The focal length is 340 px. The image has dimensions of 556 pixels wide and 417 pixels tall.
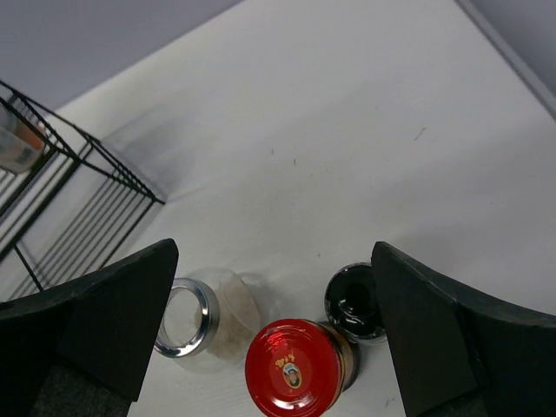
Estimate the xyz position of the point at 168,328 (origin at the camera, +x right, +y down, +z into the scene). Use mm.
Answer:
(-103, 108, 302)

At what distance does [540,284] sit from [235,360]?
0.972ft

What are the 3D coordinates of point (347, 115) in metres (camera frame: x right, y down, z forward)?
(0.077, -0.113, 0.423)

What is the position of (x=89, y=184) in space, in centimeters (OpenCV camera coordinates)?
(-30.4, -3.5, 52.8)

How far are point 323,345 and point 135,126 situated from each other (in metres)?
0.464

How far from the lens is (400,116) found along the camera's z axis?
0.400 meters

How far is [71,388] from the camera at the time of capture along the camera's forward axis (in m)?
0.081

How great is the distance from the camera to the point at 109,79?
0.597 m

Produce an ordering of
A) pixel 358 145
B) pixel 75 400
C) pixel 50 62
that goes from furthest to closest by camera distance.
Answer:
pixel 50 62
pixel 358 145
pixel 75 400

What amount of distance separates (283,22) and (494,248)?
1.365 feet

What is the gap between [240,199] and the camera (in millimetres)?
434

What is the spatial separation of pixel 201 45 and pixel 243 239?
1.106 ft

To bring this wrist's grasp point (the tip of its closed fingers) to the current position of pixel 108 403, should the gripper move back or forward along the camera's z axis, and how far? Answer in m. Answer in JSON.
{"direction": "back", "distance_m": 0.053}

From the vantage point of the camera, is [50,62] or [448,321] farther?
[50,62]

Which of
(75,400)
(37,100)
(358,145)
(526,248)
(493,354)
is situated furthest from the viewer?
(37,100)

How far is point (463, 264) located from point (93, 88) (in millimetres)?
644

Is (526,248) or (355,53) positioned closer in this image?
(526,248)

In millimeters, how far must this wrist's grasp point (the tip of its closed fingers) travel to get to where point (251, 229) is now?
269

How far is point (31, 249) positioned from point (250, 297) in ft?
1.283

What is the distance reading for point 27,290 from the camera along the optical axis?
50.2 centimetres

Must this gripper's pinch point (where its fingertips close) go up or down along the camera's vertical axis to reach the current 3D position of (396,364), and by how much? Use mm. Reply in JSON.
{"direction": "down", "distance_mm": 35}

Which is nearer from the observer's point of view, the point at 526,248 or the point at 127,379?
the point at 127,379

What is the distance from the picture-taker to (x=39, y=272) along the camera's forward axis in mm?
505

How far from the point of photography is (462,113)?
378mm

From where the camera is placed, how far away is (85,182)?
0.533 meters

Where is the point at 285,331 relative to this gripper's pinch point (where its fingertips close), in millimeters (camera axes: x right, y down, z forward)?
(5, 67, 86)

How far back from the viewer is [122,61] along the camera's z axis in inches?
22.98
